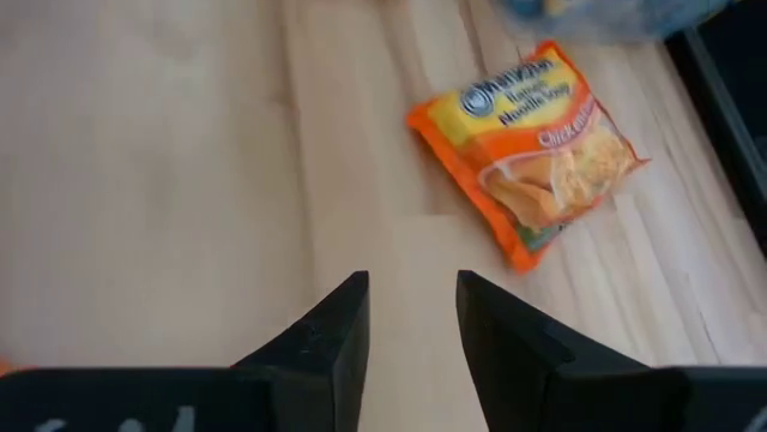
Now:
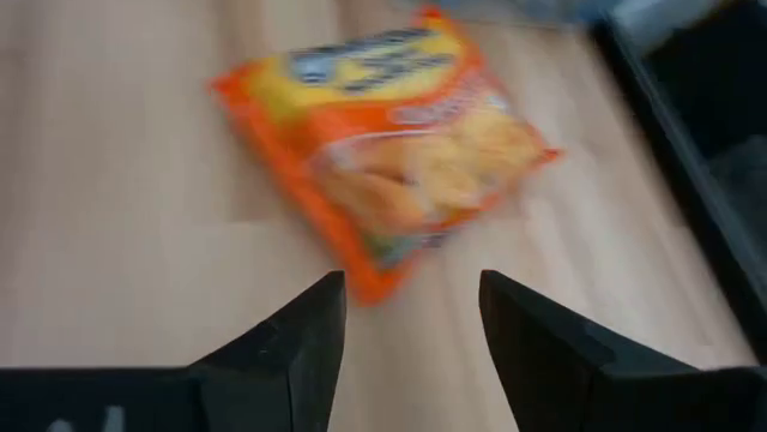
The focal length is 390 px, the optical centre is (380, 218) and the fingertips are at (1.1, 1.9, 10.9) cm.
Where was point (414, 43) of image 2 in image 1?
[542, 77]
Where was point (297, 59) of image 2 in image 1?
[466, 95]
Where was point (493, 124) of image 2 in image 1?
[601, 141]
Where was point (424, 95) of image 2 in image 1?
[555, 121]
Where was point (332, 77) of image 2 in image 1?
[492, 109]
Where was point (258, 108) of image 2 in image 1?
[442, 134]
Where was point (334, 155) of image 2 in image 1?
[498, 169]
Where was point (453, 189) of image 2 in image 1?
[577, 192]
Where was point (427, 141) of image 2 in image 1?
[559, 157]
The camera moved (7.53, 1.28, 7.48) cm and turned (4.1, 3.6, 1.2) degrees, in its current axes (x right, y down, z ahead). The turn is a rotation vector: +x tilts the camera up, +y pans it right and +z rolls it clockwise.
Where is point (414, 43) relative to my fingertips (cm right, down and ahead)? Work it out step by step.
Same point in image 1: (542, 77)
Lens distortion: small
With the camera's turn undone = (542, 77) rotated by (-4.1, -3.6, -1.2) degrees = (508, 108)
Parallax in x = 508 - 414 = 94 px
Pixels from centre = 508 - 380 = 128 px
Depth = (focal length × move right - pixels from centre × move ahead) / parallax = (390 × 7.53 - 128 × 7.48) / 94 = (2936.7 - 957.44) / 94 = 1979.26 / 94 = 21.1 cm
Right of the camera = (x - centre x) × depth / focal length = (414 - 380) × 21.1 / 390 = 1.8 cm
Down from the camera = (y - centre y) × depth / focal length = (43 - 218) × 21.1 / 390 = -9.5 cm
Offset = (right, down, depth) - fingertips = (1.8, -9.5, 21.1) - (1.1, 1.9, 10.9) = (0.7, -11.4, 10.2) cm
Would the fingertips close on that exact spot? no
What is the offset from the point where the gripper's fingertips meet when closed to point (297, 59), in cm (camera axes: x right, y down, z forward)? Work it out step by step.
Same point in image 1: (466, 95)
Lens distortion: small
With the camera's turn undone = (466, 95) rotated by (-4.1, -3.6, -1.2) degrees = (437, 125)
Parallax in x = 437 - 297 = 140 px
Pixels from centre = 437 - 380 = 57 px
Depth = (focal length × move right - pixels from centre × move ahead) / parallax = (390 × 7.53 - 57 × 7.48) / 140 = (2936.7 - 426.36) / 140 = 2510.34 / 140 = 17.9 cm
Right of the camera = (x - centre x) × depth / focal length = (297 - 380) × 17.9 / 390 = -3.8 cm
Down from the camera = (y - centre y) × depth / focal length = (59 - 218) × 17.9 / 390 = -7.3 cm
Offset = (right, down, depth) - fingertips = (-3.8, -7.3, 17.9) - (1.1, 1.9, 10.9) = (-4.9, -9.2, 7.0) cm
Would the fingertips close on that exact spot? no
